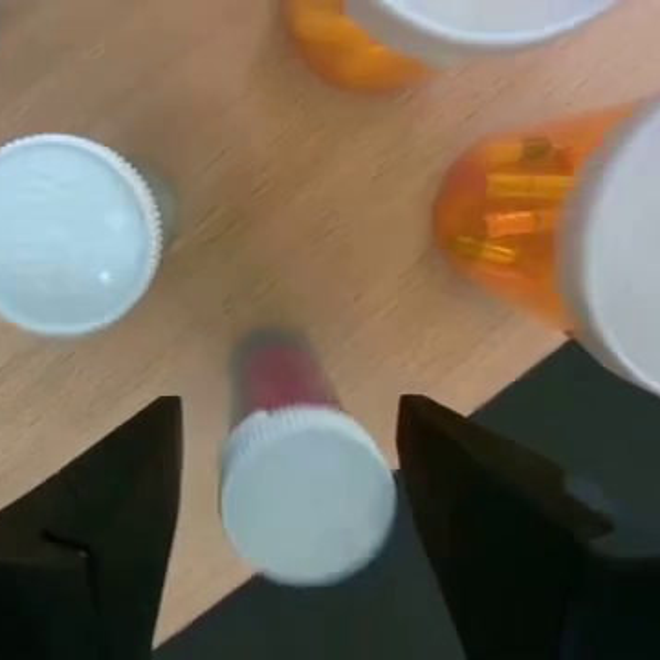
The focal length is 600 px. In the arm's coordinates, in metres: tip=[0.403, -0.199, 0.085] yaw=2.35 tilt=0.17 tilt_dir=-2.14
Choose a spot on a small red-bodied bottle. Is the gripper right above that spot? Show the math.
Small red-bodied bottle: at (297, 481)
Where the gripper would land: (303, 432)
Offset right in the image ≈ -0.001 m
Offset up in the image ≈ 0.001 m
Image right, in the arm's axes = (cos(yaw), sin(yaw)) = (cos(2.35), sin(2.35)) = (-0.703, 0.711)
Image up, in the arm's axes = (-sin(yaw), cos(yaw)) = (-0.711, -0.703)
Move = offset right * image right + offset up * image up = -0.001 * (-0.703, 0.711) + 0.001 * (-0.711, -0.703) = (0.000, -0.001) m
Goal = tip + move = (0.403, -0.199) + (0.000, -0.001) = (0.403, -0.200) m
Distance to move = sqrt(0.000^2 + (-0.001)^2) = 0.001 m
Lined up (within 0.02 m)? 0.001 < 0.02, so yes
